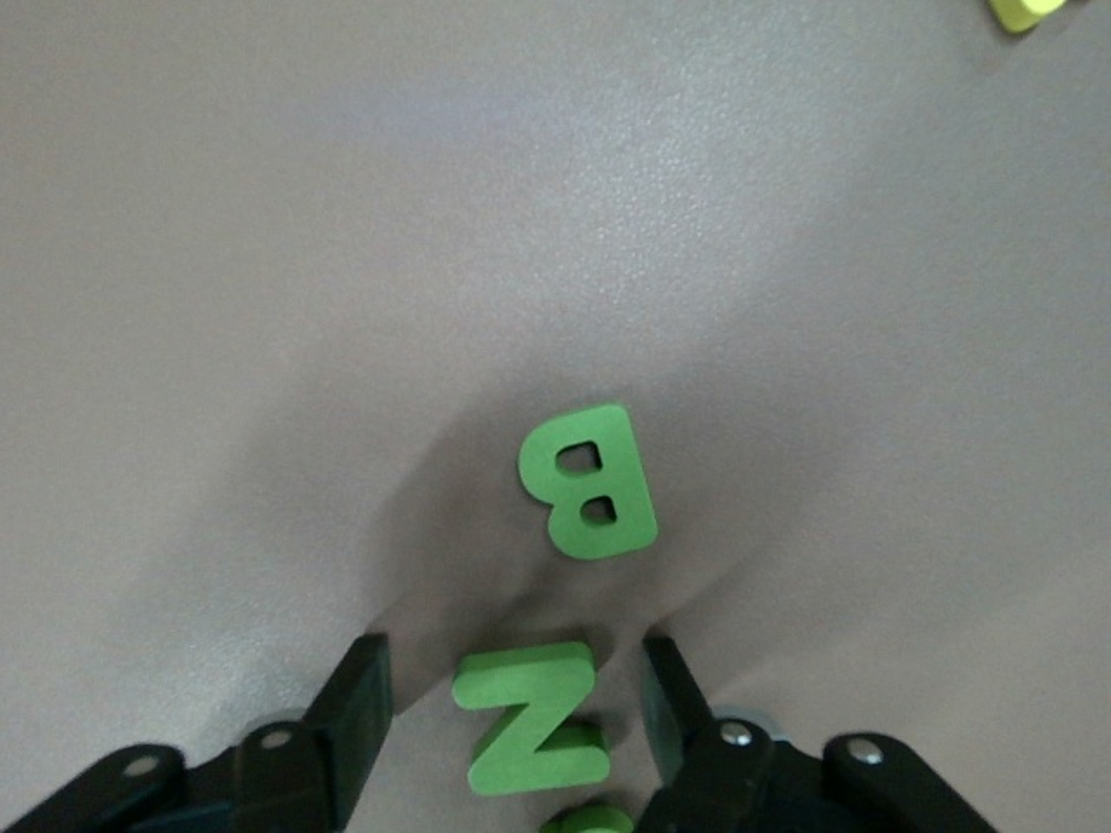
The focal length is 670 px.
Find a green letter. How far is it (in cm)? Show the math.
Location: (603, 426)
Opposite edges: (566, 413), (604, 558)
Apparent size = sqrt((604 - 566)^2 + (558 - 413)^2) = 150 px
Real size ≈ 3.1 cm
Depth = focal length * real size / apparent size = 670 * 3.1 / 150 = 13.8 cm
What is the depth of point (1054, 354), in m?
0.139
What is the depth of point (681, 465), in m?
0.145
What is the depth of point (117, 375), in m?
0.149
